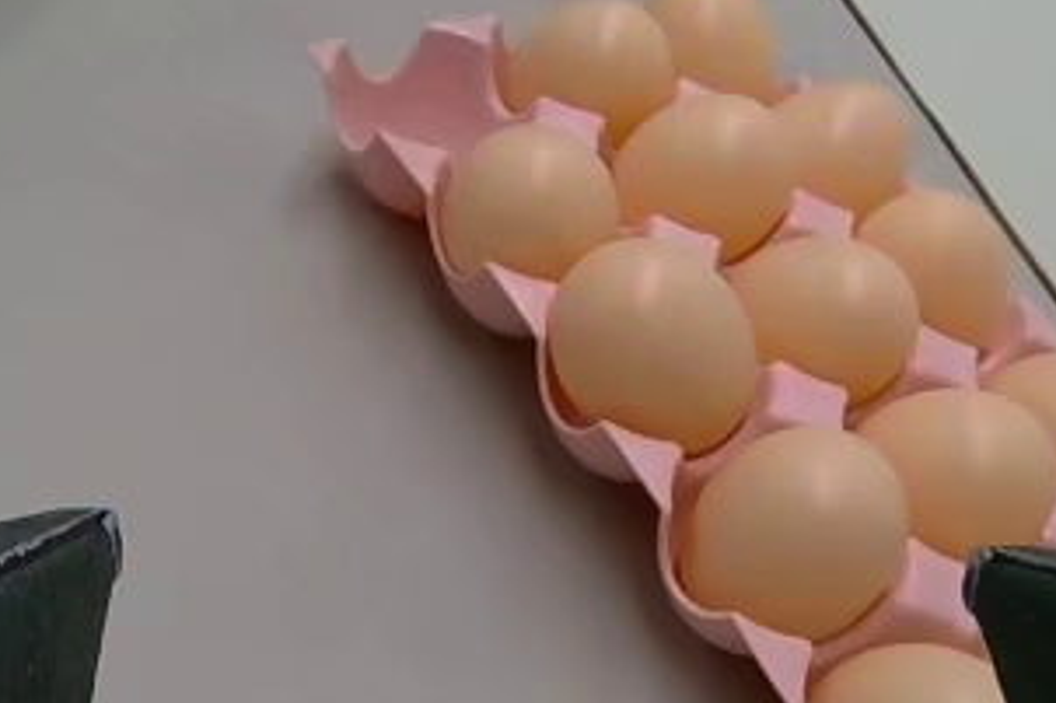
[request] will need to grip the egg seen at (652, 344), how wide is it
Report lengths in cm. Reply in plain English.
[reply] Around 4.3 cm across.
